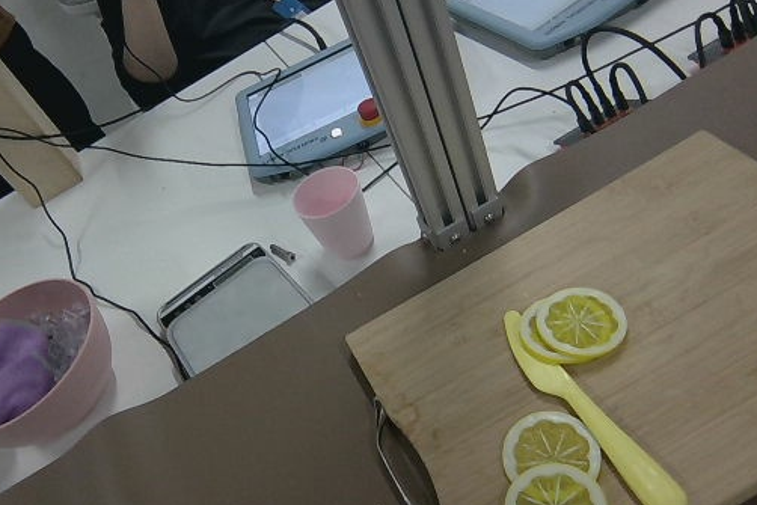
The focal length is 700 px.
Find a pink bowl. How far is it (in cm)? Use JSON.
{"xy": [74, 395], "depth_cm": 69.0}
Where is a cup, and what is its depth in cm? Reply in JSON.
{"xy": [329, 198], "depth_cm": 74.6}
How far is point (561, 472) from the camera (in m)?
0.412
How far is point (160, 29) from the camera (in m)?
1.270
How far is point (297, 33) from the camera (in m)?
1.151
